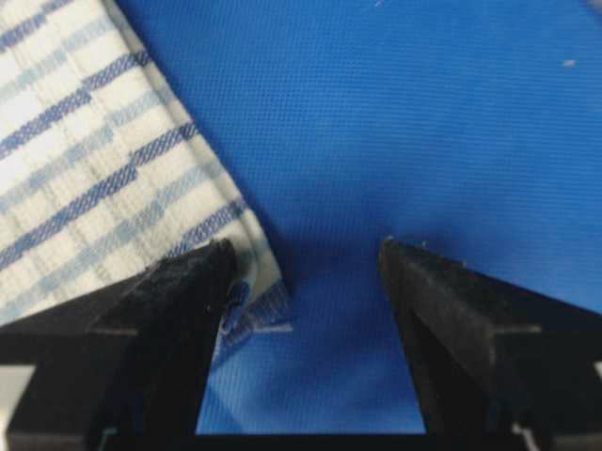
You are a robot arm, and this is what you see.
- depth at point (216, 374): 17 centimeters
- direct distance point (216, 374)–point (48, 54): 11 centimeters
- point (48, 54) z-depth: 18 centimeters
